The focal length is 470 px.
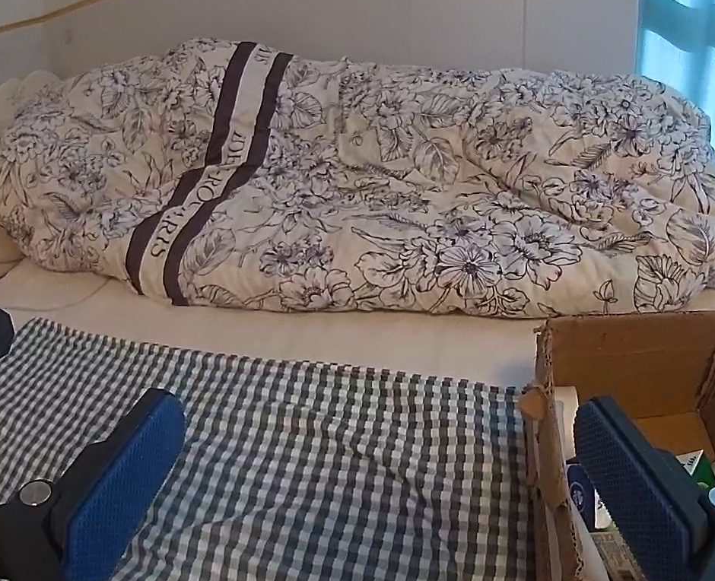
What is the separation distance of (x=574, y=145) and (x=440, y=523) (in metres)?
0.61

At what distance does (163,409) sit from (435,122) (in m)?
0.82

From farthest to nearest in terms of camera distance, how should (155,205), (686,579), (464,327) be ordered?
(155,205) → (464,327) → (686,579)

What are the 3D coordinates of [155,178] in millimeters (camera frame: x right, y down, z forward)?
(-416, -223, 881)

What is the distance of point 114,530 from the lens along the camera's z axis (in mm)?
80

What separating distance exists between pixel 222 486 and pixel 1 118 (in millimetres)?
1362

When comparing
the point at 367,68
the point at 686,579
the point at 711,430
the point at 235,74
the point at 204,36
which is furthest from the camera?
the point at 204,36

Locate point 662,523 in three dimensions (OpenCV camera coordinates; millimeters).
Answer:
(58, 47, 69)

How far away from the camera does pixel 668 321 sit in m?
0.35

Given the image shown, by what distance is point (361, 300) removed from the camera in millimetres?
632

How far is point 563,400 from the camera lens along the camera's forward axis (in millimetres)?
369

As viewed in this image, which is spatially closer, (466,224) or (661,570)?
(661,570)

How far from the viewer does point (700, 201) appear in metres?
0.56

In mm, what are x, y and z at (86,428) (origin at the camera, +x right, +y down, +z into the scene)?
(-333, 173, 491)

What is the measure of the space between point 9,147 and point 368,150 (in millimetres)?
804

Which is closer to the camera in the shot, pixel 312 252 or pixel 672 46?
pixel 312 252

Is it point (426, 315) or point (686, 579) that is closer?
point (686, 579)

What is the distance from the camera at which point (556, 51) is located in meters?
1.05

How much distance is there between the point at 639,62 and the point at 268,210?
1131mm

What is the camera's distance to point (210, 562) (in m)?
0.36

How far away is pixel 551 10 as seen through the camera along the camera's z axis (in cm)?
99.1

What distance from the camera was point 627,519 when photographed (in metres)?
0.08

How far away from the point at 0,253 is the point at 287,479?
2.825 ft
